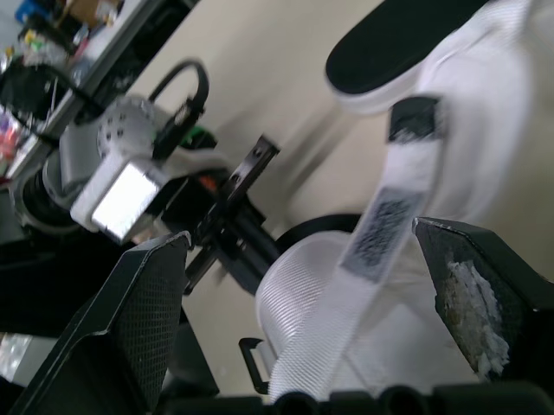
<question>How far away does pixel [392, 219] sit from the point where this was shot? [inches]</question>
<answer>about 5.4 inches</answer>
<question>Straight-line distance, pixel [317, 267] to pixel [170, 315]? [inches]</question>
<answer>about 3.4 inches</answer>
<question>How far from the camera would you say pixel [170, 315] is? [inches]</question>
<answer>about 3.4 inches</answer>
